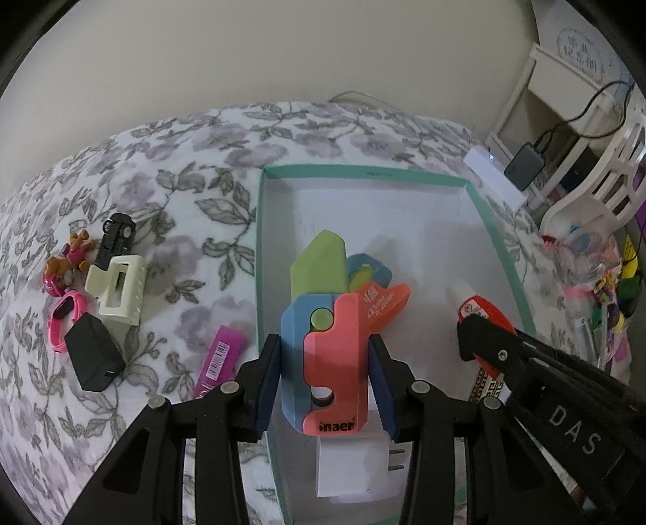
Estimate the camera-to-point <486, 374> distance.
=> 132 mm
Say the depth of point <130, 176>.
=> 230 mm
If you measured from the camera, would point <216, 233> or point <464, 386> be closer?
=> point <464, 386>
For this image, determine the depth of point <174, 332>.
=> 163 mm
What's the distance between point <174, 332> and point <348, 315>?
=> 137 mm
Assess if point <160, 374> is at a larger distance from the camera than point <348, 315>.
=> yes
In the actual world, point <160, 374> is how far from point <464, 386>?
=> 236 mm
